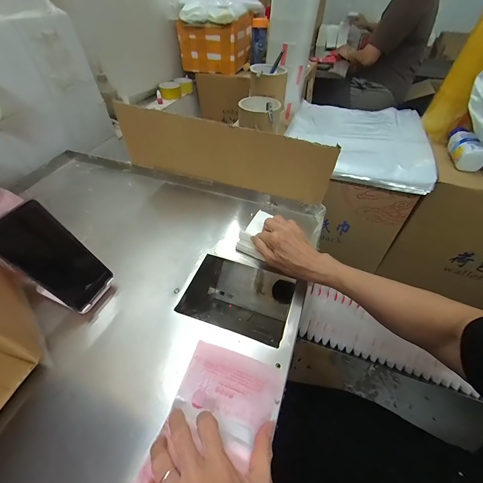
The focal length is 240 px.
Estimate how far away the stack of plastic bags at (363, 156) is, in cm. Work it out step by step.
Edges: (284, 134), (433, 153)
Physical size ≈ 40.1 cm
Size in pixels = √((433 - 284)² + (153 - 134)²) = 150 px
Distance from the camera = focal length × physical size / size in pixels = 240 × 40.1 / 150 = 64.2 cm
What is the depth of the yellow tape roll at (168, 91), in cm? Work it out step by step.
Edges: (158, 89), (181, 89)
Physical size ≈ 10.1 cm
Size in pixels = 181 - 158 = 23 px
Distance from the camera = focal length × physical size / size in pixels = 240 × 10.1 / 23 = 105.4 cm
